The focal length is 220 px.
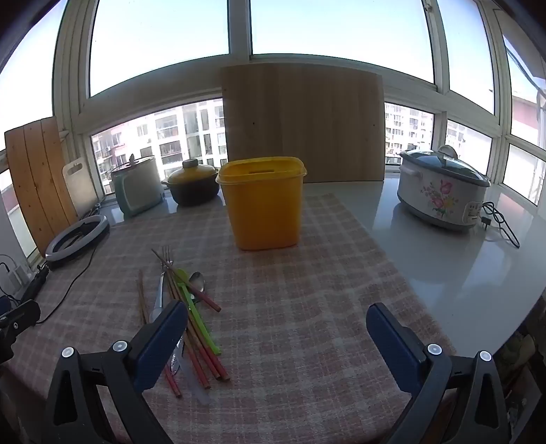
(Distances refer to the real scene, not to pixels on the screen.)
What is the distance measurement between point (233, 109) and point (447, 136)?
3.298 ft

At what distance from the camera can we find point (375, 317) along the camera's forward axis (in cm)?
9.1

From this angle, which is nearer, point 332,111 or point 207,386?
point 207,386

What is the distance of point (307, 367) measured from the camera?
0.631 feet

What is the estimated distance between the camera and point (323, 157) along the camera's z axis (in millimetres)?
682

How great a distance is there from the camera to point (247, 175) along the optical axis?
311 millimetres

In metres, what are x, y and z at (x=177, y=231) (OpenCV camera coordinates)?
(-0.220, 0.020, 0.467)

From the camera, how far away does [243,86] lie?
1.875 ft

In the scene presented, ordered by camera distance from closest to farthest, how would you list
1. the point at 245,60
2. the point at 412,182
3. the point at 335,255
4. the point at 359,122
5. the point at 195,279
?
1. the point at 195,279
2. the point at 335,255
3. the point at 412,182
4. the point at 245,60
5. the point at 359,122

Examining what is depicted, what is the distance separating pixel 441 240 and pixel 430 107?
0.72 metres

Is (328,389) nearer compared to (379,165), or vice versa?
(328,389)

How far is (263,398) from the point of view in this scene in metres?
0.16

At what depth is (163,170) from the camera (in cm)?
75.8

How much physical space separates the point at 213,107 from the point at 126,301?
672 millimetres

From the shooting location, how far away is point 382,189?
2.125 ft

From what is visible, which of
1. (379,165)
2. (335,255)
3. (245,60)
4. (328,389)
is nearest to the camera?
(328,389)

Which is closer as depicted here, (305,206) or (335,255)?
(335,255)

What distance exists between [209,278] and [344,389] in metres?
0.26

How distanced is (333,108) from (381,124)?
0.638ft

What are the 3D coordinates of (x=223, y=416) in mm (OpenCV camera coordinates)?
(-50, 188, 143)

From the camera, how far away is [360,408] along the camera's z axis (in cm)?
13.9

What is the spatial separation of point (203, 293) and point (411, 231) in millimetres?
443

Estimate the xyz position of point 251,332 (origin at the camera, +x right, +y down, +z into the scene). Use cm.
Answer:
(-2.7, 13.5, 23.9)
